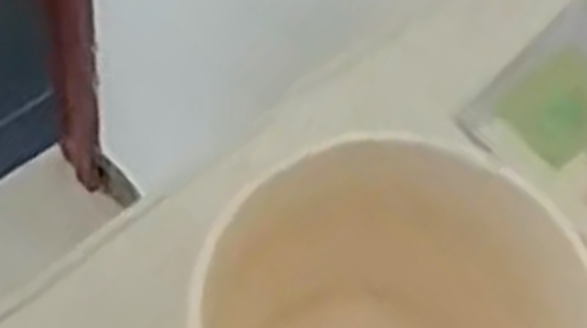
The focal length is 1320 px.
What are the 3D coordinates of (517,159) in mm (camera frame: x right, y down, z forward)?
(75, -2, 460)

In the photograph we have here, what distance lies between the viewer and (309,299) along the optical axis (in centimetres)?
41.4

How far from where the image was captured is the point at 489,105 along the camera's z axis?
47.1 cm

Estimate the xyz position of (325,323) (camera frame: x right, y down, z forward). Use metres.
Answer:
(0.010, 0.049, 0.414)

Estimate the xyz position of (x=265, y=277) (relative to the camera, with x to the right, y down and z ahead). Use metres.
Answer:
(-0.009, 0.035, 0.412)

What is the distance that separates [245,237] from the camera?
409mm

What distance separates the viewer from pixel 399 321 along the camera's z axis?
41.1 cm

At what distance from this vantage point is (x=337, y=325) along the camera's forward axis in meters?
0.41

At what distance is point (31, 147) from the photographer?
55.83 inches

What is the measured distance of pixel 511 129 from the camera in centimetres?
46.7

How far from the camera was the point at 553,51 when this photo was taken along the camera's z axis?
48.2cm

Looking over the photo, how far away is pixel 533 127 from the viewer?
471 mm
